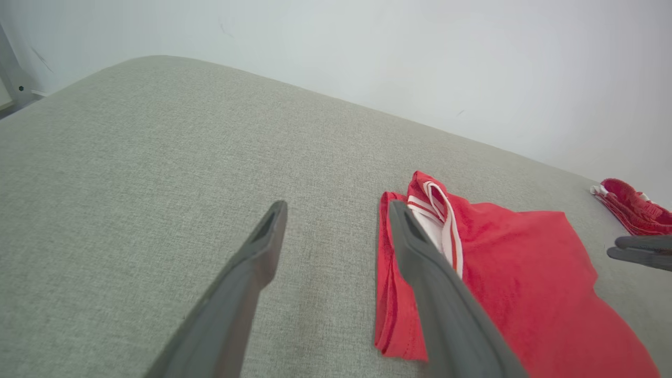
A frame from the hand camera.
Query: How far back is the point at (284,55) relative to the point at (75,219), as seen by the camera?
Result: The point at (284,55) is farther by 38.2 centimeters.
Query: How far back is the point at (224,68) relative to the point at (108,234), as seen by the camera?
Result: The point at (224,68) is farther by 24.0 centimeters.
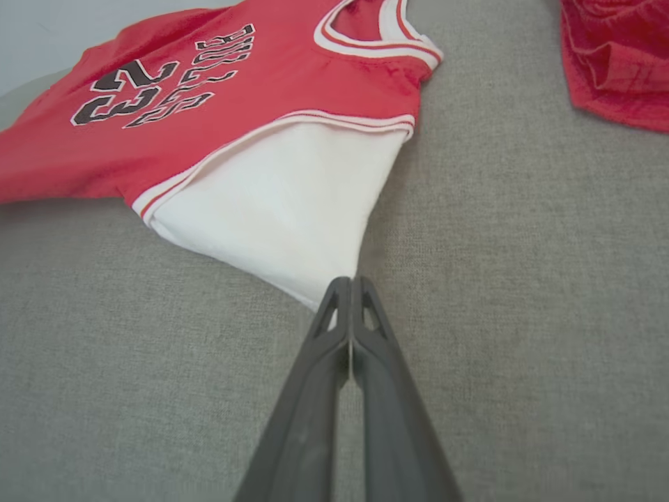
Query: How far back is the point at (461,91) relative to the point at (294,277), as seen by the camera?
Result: The point at (461,91) is farther by 4.9 centimeters.
